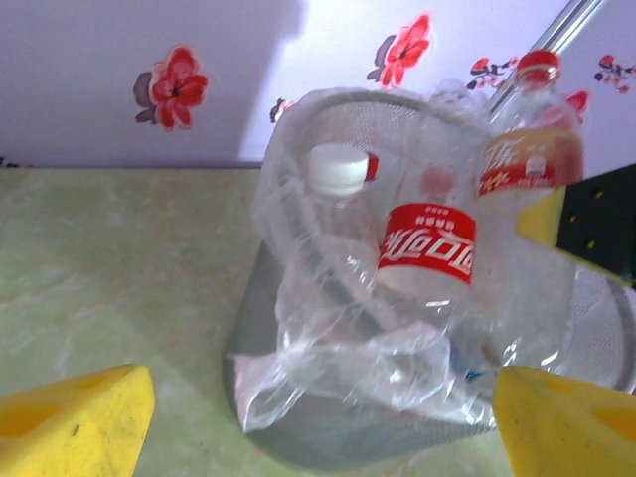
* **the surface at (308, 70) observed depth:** 540 millimetres
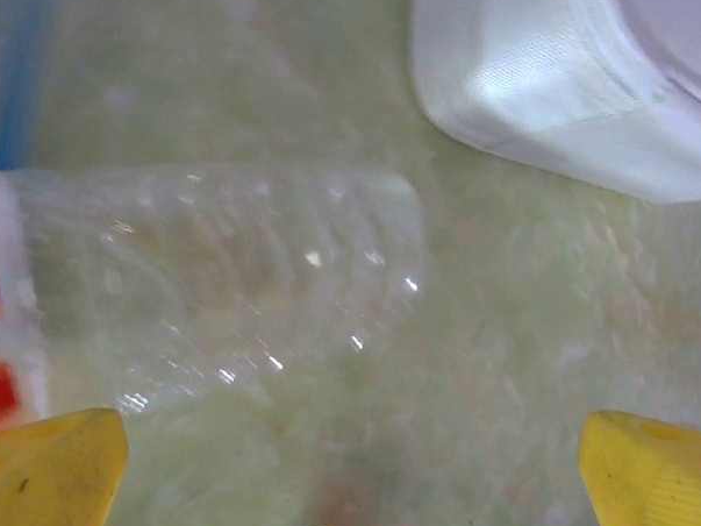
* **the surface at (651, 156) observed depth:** 209 millimetres
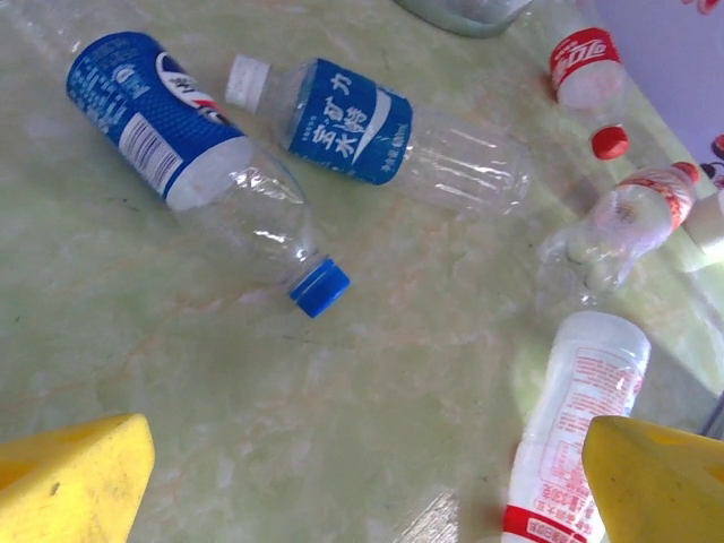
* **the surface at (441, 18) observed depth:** 429 millimetres
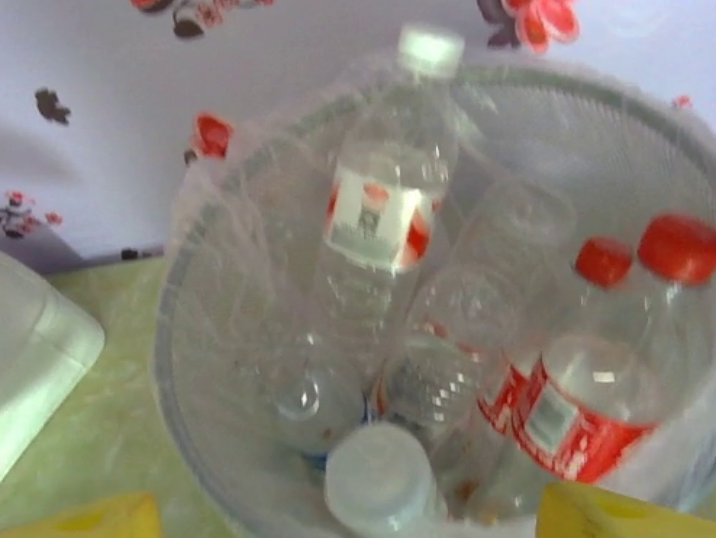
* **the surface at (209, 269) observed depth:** 304 millimetres
